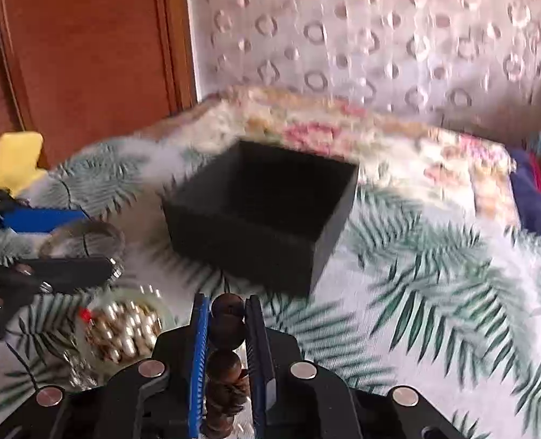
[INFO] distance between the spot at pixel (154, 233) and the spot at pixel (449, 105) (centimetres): 201.2
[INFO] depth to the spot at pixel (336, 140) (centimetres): 112.8
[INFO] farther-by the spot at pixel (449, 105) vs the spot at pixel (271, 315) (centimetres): 150.4
